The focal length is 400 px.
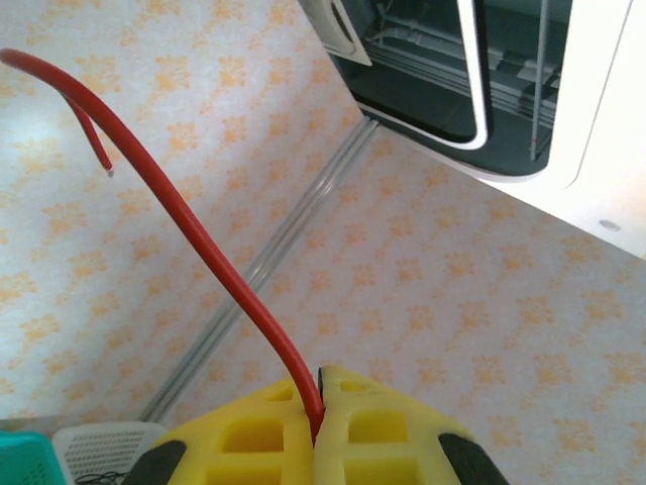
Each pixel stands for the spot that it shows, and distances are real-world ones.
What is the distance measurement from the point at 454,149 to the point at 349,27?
1336 mm

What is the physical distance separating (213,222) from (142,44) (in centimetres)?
32.5

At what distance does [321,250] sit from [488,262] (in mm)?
336

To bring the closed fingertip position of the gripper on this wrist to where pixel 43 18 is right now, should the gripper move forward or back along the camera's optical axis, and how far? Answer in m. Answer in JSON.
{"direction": "forward", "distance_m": 0.324}

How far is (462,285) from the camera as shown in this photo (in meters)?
0.716

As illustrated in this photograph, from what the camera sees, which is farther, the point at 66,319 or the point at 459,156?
the point at 459,156

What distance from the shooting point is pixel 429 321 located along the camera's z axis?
72.5 centimetres

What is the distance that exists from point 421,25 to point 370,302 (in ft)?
8.996

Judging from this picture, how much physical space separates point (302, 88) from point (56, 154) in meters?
0.409

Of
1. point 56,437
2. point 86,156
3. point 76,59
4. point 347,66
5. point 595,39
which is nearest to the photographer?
point 76,59

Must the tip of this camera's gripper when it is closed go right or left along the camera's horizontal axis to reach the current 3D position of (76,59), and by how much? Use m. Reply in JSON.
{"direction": "left", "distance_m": 0.282}

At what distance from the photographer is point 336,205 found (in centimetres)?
87.7

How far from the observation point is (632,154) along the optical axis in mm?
2148

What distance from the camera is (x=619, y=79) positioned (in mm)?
1773

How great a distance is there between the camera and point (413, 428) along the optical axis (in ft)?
0.218

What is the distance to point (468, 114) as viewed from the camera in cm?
330.1

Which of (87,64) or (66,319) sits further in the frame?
(66,319)

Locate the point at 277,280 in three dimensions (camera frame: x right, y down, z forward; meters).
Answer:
(-0.091, 0.082, 0.886)

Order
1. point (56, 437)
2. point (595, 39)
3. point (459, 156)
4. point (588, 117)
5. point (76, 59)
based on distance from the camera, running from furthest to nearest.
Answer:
point (459, 156), point (588, 117), point (595, 39), point (56, 437), point (76, 59)

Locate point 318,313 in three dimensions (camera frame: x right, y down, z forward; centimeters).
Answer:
(0.1, 14.6, 82.5)

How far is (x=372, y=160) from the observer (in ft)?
2.853

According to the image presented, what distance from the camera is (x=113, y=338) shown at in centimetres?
72.2

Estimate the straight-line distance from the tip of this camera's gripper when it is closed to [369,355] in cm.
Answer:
69.3

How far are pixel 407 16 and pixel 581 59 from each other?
153.0 cm

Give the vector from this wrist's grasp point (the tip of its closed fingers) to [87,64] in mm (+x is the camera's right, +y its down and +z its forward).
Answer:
(-275, -247, 372)

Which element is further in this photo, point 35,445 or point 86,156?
point 35,445

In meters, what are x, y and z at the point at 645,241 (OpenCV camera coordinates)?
(2.386, -0.011, 2.866)
